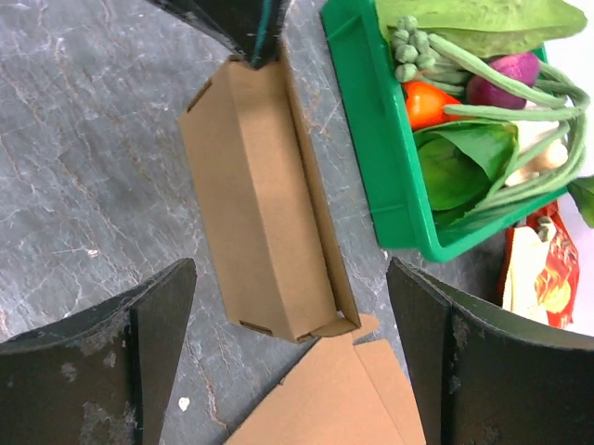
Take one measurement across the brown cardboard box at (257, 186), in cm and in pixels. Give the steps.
True size ≈ 12.8 cm
Edges: (224, 64), (300, 341)
Apparent size = √((300 − 224)² + (341 − 64)²) = 287 px
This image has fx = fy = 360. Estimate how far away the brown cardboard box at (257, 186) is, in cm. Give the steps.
Depth = focal length × true size ÷ apparent size = 360 × 12.8 ÷ 287 = 16.1 cm
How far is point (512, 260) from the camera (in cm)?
34.3
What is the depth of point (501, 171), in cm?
30.8
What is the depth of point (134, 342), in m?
0.10
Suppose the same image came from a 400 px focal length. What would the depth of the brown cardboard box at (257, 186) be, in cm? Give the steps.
Depth = focal length × true size ÷ apparent size = 400 × 12.8 ÷ 287 = 17.8 cm
